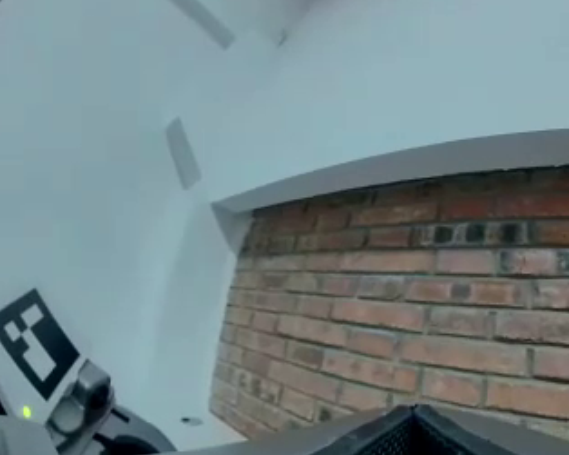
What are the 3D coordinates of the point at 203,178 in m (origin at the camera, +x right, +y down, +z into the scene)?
(-0.273, -0.164, 0.998)

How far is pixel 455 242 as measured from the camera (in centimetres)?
44.2

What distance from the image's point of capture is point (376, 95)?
59.4 centimetres

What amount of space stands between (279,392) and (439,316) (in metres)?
0.442

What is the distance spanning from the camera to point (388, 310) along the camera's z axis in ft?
1.613

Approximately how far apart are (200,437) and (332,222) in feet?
2.160

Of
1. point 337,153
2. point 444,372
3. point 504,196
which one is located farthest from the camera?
point 337,153

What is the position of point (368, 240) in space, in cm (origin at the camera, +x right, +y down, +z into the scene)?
(18.5, 2.6, 60.4)

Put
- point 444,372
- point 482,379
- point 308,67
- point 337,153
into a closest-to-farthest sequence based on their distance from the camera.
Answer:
point 482,379 → point 444,372 → point 337,153 → point 308,67

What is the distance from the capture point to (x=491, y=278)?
36.2cm

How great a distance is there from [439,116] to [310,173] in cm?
30.2

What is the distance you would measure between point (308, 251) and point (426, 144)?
418 millimetres

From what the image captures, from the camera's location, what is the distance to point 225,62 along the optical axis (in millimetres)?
1192

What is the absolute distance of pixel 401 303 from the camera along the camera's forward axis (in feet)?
1.563

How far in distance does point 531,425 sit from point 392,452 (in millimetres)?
396

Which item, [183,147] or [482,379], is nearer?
[482,379]

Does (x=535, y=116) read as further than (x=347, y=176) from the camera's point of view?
No

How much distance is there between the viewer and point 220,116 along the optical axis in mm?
1084

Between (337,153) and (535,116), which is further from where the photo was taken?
(337,153)

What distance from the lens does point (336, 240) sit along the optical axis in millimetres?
682

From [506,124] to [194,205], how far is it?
35.39 inches

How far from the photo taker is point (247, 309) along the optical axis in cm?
85.3

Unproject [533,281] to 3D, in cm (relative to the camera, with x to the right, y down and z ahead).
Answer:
(38.4, 7.6, 30.4)
